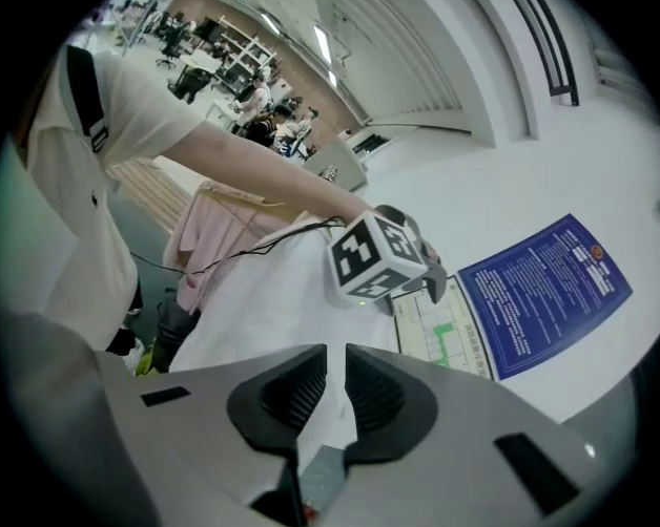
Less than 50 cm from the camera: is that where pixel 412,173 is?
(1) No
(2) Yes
1
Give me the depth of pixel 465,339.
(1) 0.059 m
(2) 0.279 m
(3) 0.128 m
2
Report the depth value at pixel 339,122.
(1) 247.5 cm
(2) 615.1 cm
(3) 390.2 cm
3
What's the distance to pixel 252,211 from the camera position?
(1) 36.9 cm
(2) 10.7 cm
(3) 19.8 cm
1
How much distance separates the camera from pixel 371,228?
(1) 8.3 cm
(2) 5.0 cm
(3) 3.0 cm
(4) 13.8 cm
4
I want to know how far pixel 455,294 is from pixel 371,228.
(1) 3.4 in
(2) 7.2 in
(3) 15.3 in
3
